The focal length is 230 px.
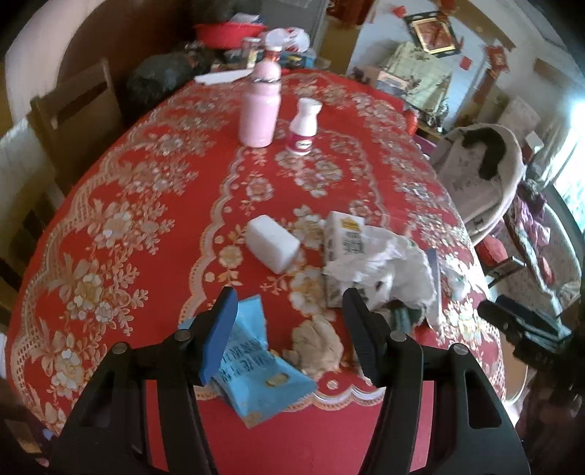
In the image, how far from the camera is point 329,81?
27.11 inches

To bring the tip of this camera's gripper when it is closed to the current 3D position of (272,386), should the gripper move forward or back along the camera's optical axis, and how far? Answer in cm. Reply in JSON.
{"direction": "forward", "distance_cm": 3.6}

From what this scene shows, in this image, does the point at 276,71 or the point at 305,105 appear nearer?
the point at 276,71

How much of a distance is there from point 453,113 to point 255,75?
10.984ft

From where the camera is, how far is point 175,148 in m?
0.361

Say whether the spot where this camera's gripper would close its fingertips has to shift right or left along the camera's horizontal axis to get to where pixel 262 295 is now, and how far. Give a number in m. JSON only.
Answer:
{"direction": "left", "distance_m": 0.029}

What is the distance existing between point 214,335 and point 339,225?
0.216 metres

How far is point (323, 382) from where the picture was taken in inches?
7.60

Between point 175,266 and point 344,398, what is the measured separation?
23.6cm

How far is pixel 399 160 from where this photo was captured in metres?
0.515

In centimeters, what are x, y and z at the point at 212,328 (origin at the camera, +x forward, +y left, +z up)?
(8.1, 3.0, -3.5)

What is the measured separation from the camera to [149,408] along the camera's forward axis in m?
0.138

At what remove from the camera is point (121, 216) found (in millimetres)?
253

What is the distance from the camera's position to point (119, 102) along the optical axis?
1.865ft

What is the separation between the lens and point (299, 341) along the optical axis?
190 millimetres

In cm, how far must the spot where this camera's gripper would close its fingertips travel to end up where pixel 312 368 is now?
9.1

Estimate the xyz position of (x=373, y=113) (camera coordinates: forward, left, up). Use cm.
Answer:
(66.8, -29.8, 44.2)

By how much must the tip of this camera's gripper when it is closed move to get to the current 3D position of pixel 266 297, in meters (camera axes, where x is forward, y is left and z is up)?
(0.107, 0.024, -0.029)

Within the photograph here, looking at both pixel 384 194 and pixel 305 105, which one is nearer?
pixel 305 105

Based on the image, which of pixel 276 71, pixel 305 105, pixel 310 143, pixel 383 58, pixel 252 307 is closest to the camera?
pixel 252 307

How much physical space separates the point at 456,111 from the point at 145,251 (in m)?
3.636

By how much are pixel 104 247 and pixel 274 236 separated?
22.7 cm

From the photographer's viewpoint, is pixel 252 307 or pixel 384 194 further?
pixel 384 194

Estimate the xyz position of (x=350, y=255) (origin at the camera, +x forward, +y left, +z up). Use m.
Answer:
(0.236, -0.065, -0.018)

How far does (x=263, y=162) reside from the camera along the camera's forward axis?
0.378m

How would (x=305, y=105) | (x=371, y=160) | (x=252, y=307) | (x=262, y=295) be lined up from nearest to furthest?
(x=252, y=307), (x=262, y=295), (x=305, y=105), (x=371, y=160)

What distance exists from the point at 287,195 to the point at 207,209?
0.121 metres
